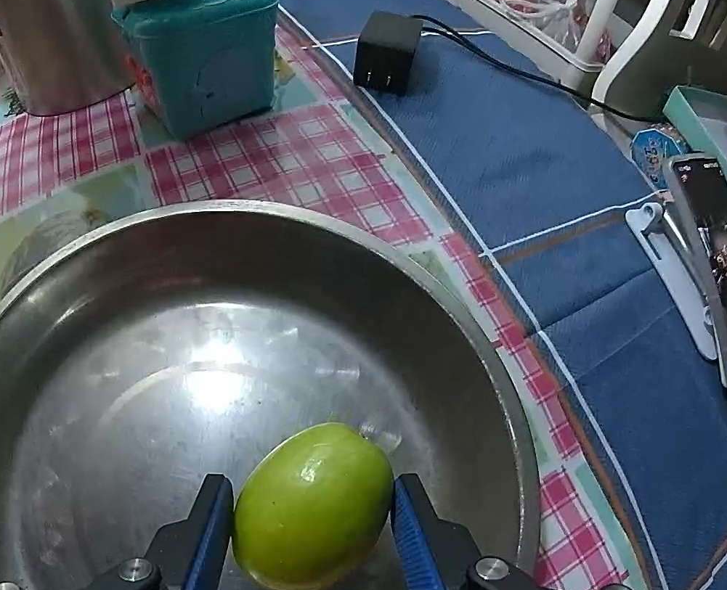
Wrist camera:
Of the point at 415,25 and the point at 577,482, the camera is farther from the point at 415,25.
The range from the camera to the point at 470,406 is 158 millimetres.
The depth at the point at 611,296 is 226 millimetres.
The camera's distance to the point at 78,125 comes out to 248 millimetres.
The depth at the point at 210,64 is 209 millimetres.
The distance between the lens and the point at 438,252 is 220 millimetres.
